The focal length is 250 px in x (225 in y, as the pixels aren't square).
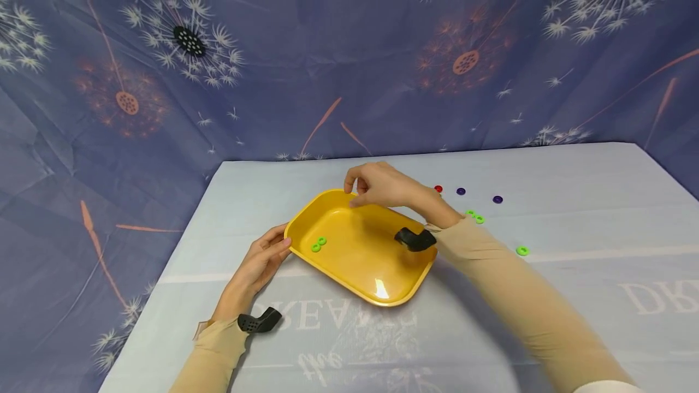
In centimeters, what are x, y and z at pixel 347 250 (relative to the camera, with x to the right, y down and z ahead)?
(-0.2, 10.9, 47.1)

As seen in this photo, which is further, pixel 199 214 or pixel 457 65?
pixel 199 214

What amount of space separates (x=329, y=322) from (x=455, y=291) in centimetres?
20.9

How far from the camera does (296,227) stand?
1.520 feet

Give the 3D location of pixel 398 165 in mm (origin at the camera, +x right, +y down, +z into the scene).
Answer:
(120, -87, 613)

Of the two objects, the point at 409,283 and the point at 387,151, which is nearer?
the point at 409,283

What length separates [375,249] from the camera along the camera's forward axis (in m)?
0.47

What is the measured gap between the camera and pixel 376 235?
0.48 metres

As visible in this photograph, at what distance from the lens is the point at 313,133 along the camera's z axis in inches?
21.72

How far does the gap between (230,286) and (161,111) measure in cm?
40.8

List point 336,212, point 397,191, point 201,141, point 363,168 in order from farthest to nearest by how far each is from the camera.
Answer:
1. point 201,141
2. point 336,212
3. point 363,168
4. point 397,191

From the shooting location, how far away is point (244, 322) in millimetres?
369

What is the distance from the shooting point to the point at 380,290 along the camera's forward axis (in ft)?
1.33

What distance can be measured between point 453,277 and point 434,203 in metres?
0.19

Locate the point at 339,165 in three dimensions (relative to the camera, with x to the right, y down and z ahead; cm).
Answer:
(-2.5, -9.4, 66.7)

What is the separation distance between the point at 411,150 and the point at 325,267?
14.56 inches

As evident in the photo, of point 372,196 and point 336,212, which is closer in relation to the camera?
point 372,196

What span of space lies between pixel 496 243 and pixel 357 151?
1.333 ft

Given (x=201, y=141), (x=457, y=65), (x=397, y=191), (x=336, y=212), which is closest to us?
(x=397, y=191)

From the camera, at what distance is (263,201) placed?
590 mm

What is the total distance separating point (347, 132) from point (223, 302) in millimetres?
413

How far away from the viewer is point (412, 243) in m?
0.35

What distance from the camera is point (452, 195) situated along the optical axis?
52.9 centimetres
